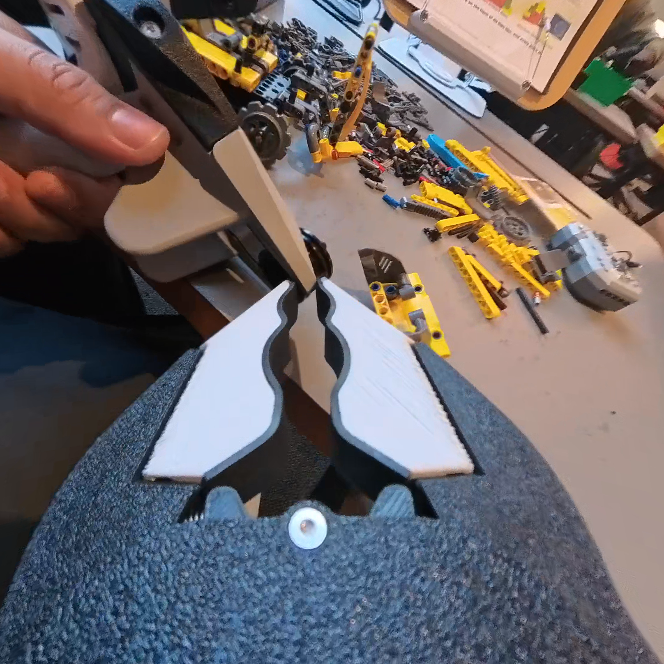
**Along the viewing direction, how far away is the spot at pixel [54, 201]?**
11.2cm

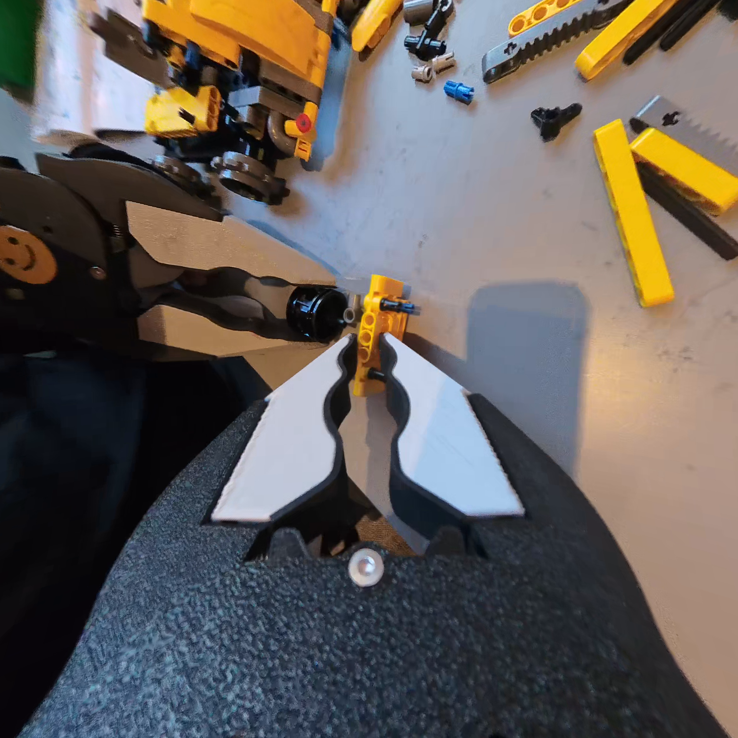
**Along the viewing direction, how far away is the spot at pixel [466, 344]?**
15.3cm

